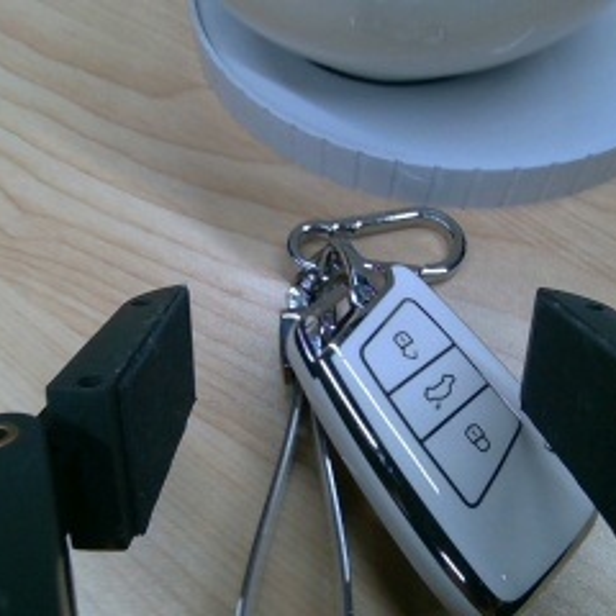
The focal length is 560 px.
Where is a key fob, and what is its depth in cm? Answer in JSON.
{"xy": [483, 506], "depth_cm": 9.6}
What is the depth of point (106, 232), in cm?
15.2
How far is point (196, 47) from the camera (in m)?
0.174
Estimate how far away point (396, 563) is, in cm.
11.4
